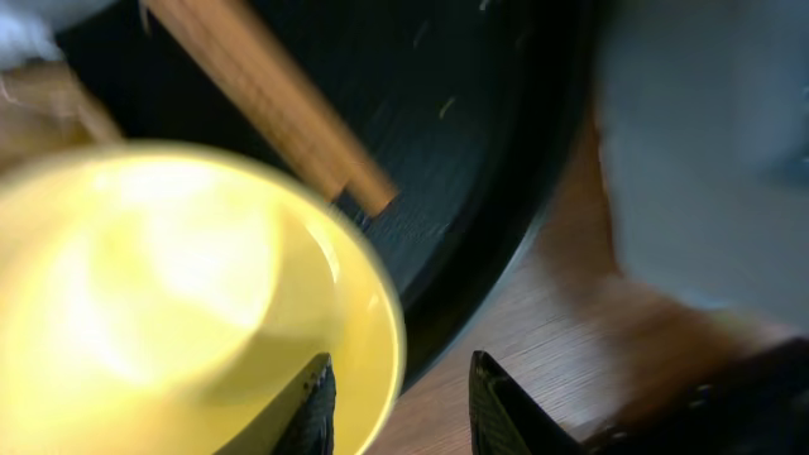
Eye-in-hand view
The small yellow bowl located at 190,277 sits 0.09 m from the gripper's fingertips.
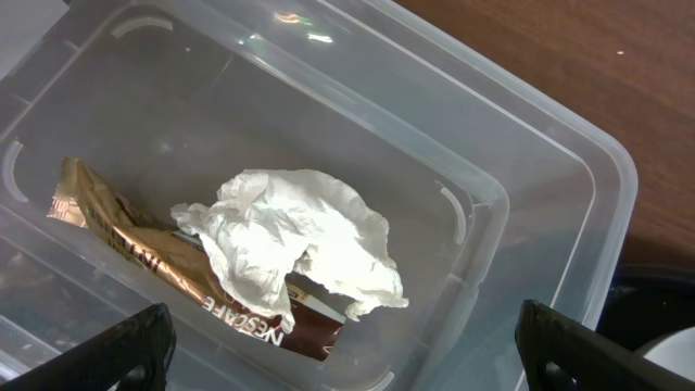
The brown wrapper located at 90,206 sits 0.17 m from the gripper's fingertips.
